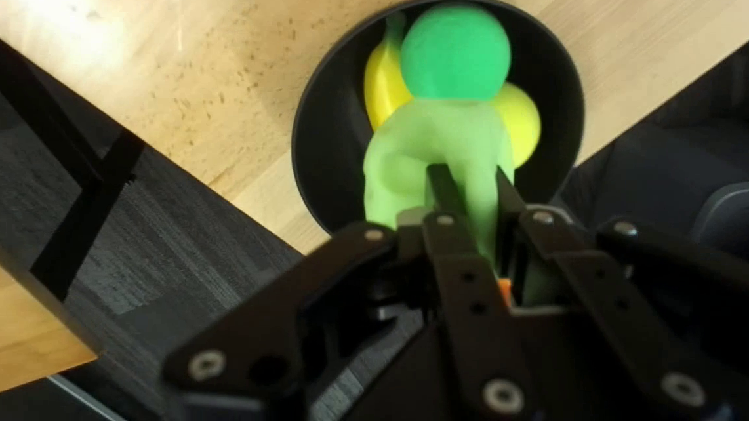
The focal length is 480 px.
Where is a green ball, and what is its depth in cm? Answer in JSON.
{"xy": [455, 48], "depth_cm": 22.3}
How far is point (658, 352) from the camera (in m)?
0.07
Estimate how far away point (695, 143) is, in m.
1.12
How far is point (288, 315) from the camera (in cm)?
9.0
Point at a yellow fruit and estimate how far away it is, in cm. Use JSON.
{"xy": [385, 88], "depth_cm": 26.7}
